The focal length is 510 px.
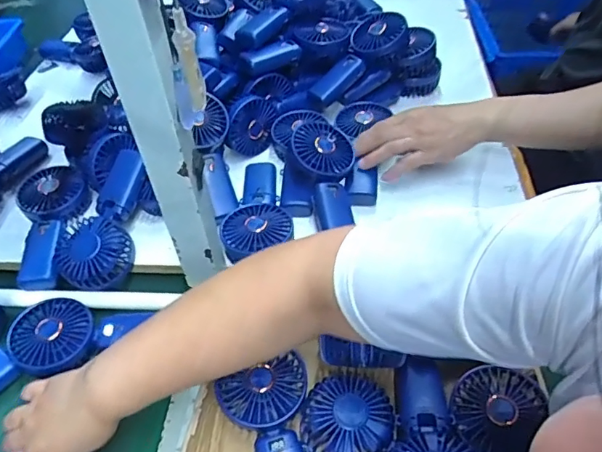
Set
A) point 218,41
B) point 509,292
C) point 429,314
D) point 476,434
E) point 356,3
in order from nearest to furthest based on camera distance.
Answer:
point 509,292 < point 429,314 < point 476,434 < point 218,41 < point 356,3

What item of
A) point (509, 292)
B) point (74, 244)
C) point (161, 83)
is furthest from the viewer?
point (74, 244)

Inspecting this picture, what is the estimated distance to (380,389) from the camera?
0.485 m

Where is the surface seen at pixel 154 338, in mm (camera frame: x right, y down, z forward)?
(-118, 90, 405)

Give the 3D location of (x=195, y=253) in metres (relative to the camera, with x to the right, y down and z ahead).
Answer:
(-0.112, 0.029, 0.535)

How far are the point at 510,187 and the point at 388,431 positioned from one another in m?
0.381

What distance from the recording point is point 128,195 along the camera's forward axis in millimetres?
622

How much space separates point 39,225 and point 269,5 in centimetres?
47.0

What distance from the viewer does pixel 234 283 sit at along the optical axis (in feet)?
1.304

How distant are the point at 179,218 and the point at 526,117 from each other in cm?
45.4

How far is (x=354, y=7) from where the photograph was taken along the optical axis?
1.020 m

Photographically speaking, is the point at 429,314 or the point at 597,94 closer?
the point at 429,314

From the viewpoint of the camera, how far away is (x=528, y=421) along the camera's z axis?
438 millimetres

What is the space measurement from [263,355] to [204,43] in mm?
527

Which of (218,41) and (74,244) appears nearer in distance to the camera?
(74,244)

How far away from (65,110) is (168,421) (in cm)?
44.6

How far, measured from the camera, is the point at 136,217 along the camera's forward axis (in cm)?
67.4

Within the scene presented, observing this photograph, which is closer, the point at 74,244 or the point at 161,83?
the point at 161,83

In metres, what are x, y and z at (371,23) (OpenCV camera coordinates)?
(0.107, -0.307, 0.768)

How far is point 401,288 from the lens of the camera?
0.323m

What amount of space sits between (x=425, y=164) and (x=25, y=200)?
0.522 metres

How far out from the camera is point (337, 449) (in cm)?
45.4

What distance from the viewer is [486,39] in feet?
4.401
